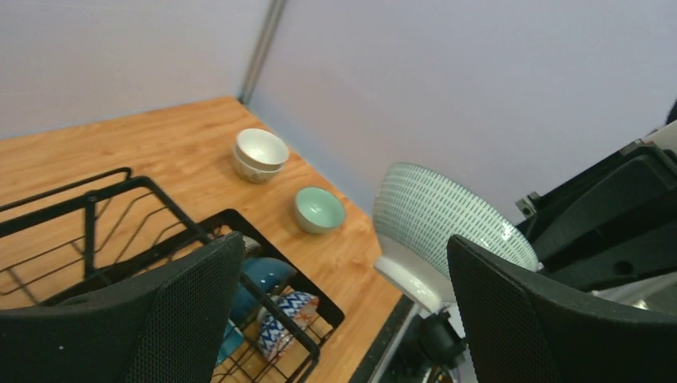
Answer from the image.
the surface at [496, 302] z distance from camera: 98 mm
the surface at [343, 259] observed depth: 765 mm
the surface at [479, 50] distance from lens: 694 mm
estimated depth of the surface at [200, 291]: 105 mm
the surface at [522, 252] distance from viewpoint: 180 mm
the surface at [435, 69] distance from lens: 748 mm
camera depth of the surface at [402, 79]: 791 mm
